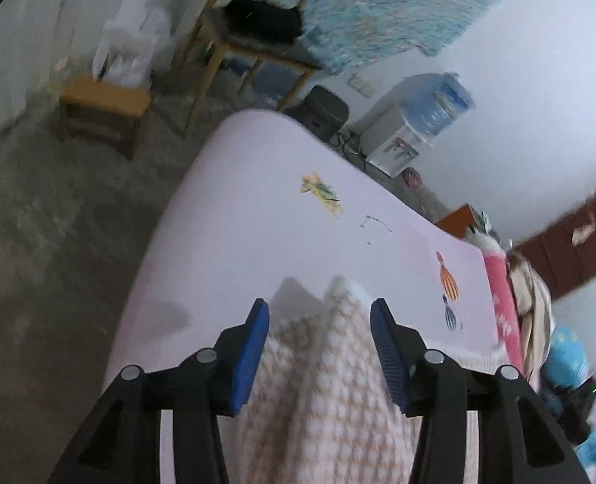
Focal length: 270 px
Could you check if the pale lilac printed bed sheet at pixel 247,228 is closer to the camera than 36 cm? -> yes
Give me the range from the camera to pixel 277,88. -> 119.8 cm
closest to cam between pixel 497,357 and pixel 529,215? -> pixel 497,357
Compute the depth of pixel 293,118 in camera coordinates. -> 121.7 cm
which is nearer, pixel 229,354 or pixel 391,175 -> pixel 229,354
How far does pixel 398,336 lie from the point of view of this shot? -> 8.6 cm
